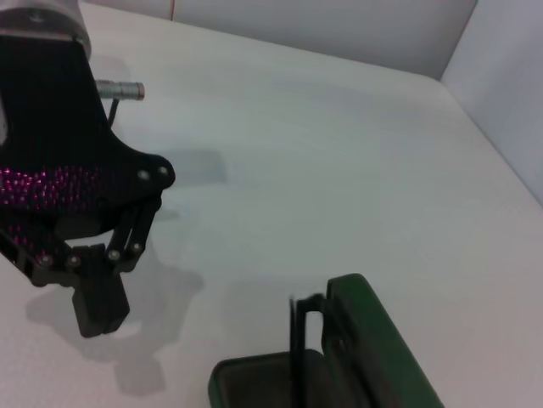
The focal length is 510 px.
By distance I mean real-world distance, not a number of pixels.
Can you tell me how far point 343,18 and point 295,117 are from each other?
0.821ft

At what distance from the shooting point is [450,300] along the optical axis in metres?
0.392

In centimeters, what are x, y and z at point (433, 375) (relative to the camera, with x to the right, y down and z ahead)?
(10.0, 10.8, 33.1)

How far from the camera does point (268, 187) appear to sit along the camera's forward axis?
0.442 metres

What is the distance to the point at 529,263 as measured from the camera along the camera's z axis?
464 mm

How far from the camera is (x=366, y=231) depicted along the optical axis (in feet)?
1.412

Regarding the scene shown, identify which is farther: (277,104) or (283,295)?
(277,104)

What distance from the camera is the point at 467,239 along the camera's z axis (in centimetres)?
46.6

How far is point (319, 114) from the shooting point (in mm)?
581

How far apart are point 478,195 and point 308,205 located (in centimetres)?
21.1

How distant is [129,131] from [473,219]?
1.084 ft

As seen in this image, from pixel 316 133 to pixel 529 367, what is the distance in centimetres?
29.4

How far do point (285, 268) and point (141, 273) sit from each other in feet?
0.330

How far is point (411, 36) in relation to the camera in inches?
30.14

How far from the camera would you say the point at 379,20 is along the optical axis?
739mm

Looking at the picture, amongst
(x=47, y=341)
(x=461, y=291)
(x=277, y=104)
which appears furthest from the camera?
(x=277, y=104)

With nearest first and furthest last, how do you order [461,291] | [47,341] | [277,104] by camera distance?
[47,341] < [461,291] < [277,104]

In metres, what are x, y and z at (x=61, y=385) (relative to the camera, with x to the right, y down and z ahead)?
(-0.110, 0.092, 0.266)

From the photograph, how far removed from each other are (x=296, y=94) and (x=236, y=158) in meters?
0.173

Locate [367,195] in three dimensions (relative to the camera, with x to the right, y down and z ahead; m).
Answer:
(0.084, -0.009, 0.474)

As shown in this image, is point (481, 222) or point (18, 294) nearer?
point (18, 294)

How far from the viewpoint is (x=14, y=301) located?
293 mm
